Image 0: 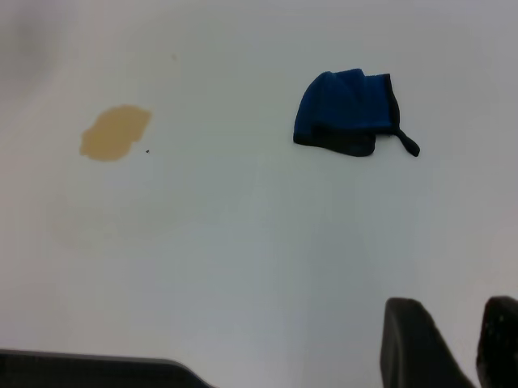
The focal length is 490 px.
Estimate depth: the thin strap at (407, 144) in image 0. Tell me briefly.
59.6 cm or so.

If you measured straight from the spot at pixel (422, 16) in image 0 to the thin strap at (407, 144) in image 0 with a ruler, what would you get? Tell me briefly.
Close to 24.5 cm.

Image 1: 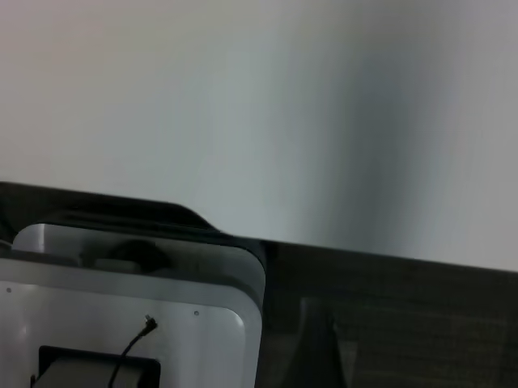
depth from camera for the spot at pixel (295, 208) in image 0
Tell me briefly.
Around 55.5 cm.

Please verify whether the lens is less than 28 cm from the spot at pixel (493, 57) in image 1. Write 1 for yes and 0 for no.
0

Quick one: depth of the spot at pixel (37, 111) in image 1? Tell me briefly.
Depth: 44.5 cm.

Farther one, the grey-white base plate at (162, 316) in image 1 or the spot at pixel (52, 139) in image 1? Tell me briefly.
The grey-white base plate at (162, 316) in image 1, I'd say.

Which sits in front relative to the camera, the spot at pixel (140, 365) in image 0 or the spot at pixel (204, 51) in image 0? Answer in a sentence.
The spot at pixel (140, 365) in image 0 is nearer.

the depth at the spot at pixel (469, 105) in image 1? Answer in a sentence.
That's 42.5 cm.

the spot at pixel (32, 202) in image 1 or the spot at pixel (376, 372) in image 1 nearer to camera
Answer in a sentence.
The spot at pixel (32, 202) in image 1 sits closer.

